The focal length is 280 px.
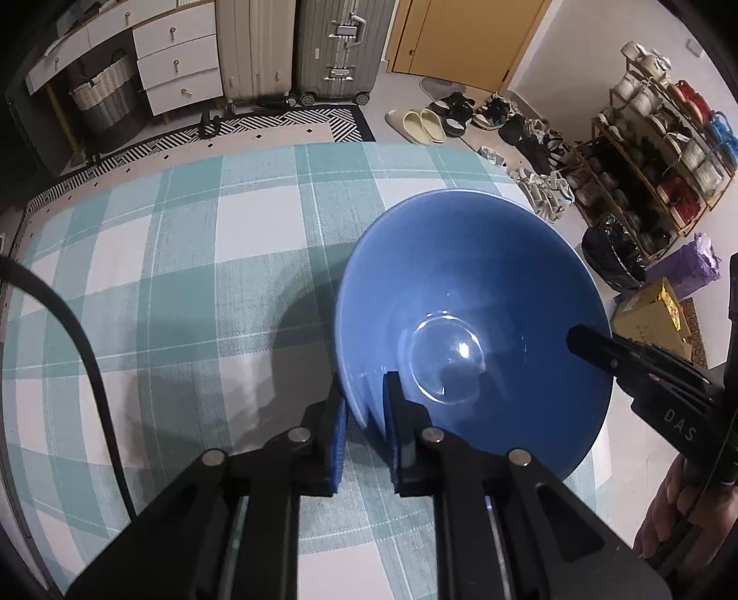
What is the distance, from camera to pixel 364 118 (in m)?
0.982

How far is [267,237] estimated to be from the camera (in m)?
0.210

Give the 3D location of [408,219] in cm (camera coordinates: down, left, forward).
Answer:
(-4.7, -2.2, 14.6)

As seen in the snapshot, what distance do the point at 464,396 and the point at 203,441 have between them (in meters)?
0.178

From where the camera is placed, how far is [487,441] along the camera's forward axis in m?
0.152

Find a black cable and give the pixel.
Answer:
(79, 333)

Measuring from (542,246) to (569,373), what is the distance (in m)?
0.086

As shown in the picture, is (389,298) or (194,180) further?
(194,180)

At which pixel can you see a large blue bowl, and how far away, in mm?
[461, 277], 185 mm

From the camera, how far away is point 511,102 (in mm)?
1288

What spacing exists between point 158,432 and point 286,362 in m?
0.110

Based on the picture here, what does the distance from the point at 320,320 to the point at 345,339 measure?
0.282 ft

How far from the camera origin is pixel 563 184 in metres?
0.886

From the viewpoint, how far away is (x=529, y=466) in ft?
0.197

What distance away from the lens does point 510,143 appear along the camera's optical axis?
1135mm

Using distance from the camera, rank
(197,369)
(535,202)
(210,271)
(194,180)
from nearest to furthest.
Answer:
(197,369) < (210,271) < (194,180) < (535,202)

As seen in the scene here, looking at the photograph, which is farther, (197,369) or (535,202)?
(535,202)

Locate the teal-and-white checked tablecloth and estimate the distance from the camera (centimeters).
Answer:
[185,259], 19.1 centimeters

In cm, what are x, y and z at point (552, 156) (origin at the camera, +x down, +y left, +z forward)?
(-79.4, -98.1, 110.5)

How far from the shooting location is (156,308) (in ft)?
0.567
